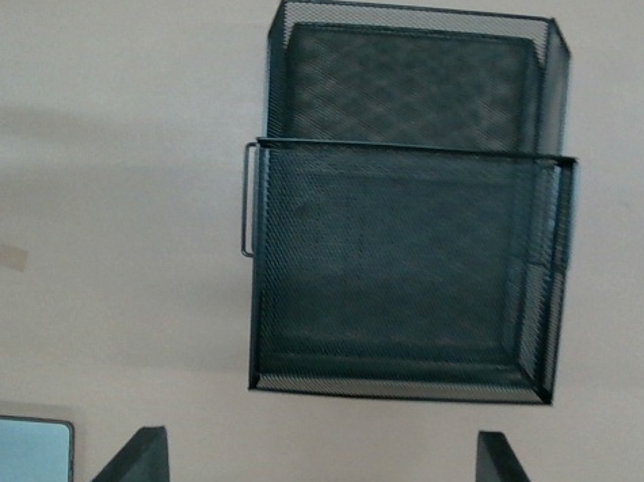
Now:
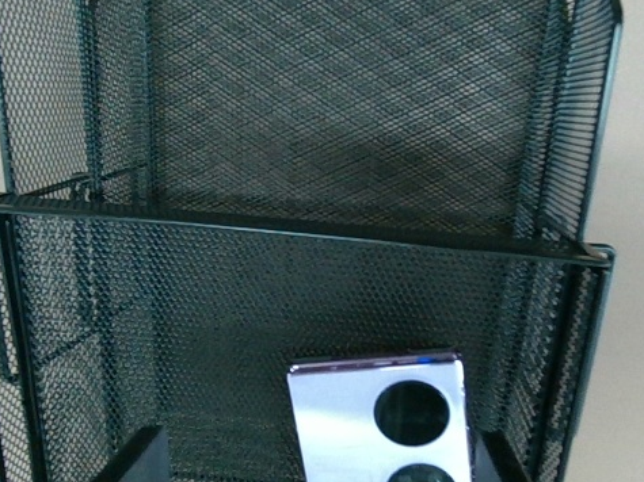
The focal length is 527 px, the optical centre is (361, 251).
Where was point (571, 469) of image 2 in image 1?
[562, 360]
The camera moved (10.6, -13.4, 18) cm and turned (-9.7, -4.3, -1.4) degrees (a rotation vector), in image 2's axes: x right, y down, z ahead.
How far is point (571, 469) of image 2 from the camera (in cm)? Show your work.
Same point in image 1: (562, 360)
Lens distortion: small
Without the rotation = (562, 360) rotated by (9.7, 4.3, 1.4) degrees = (602, 277)
Shift in y = 277 - 469 = -192 px
Pixels from centre = 277 - 251 = 26 px
Depth = (focal length * move down - pixels from centre * move ahead) / shift = (527 * (-13.4) - 26 * 18) / (-192) = (-7061.8 - 468) / (-192) = -7529.8 / (-192) = 39.2 cm
